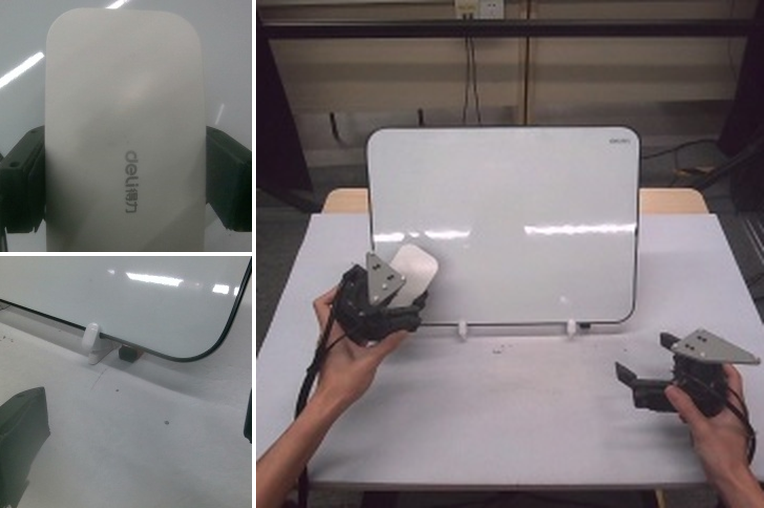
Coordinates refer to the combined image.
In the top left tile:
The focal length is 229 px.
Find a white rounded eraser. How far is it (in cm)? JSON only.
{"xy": [125, 130], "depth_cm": 8.0}
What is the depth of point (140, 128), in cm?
8.1
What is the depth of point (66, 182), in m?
0.08
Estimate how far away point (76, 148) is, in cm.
8.0
